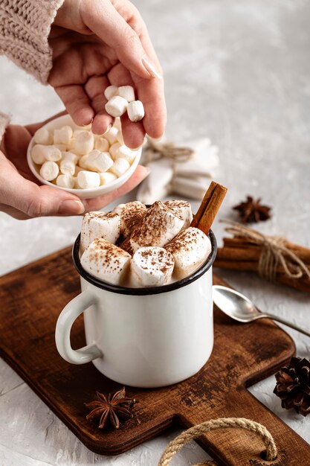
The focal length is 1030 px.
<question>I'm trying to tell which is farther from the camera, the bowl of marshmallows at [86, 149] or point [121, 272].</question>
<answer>The bowl of marshmallows at [86, 149].</answer>
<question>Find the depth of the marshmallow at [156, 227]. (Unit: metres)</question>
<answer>About 0.621 m.</answer>
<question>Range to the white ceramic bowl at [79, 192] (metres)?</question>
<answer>About 0.704 m.</answer>
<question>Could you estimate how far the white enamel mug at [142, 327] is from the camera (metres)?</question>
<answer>About 0.617 m.</answer>
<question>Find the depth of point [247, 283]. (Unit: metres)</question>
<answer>About 0.749 m.</answer>
